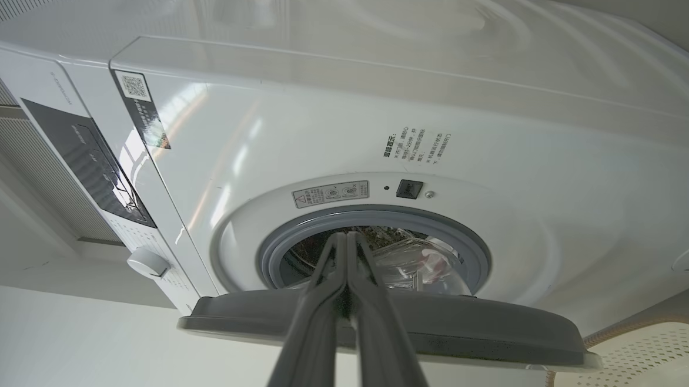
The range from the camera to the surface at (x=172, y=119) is 9 in.
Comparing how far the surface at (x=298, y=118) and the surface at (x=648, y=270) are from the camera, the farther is the surface at (x=648, y=270).
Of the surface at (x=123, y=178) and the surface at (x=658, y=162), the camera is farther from the surface at (x=123, y=178).
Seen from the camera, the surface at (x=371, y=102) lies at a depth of 8 in.
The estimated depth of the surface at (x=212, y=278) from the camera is 17 in.
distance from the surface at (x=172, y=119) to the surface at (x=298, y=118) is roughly 4 in
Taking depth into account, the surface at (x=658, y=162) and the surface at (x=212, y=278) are 21 in apart.
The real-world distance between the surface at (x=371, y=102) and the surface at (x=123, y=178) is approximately 10 in.
